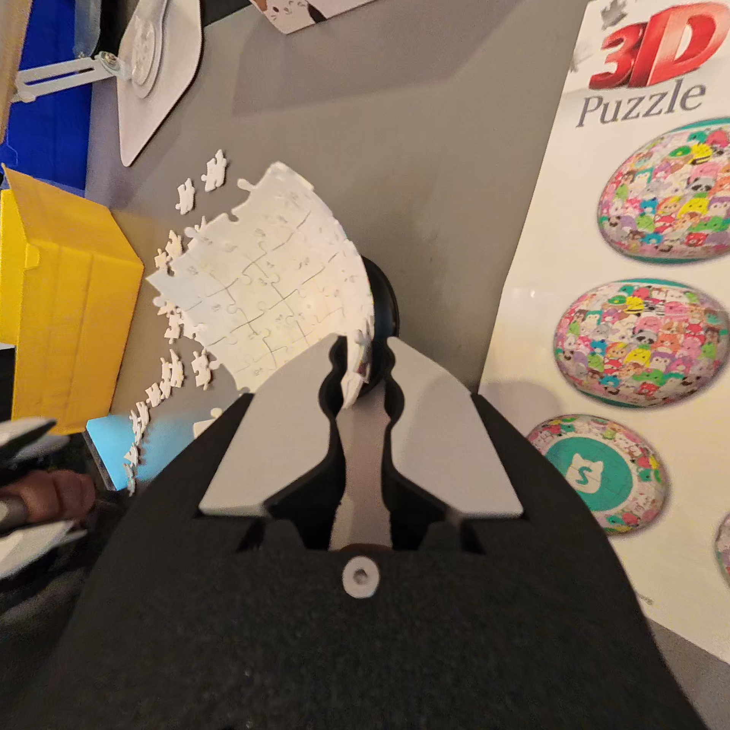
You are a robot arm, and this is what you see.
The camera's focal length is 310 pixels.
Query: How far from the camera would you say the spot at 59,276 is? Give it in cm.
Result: 32.6
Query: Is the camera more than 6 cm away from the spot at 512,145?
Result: yes
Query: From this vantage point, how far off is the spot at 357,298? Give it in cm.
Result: 13.6
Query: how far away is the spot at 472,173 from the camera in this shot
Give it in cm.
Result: 14.1
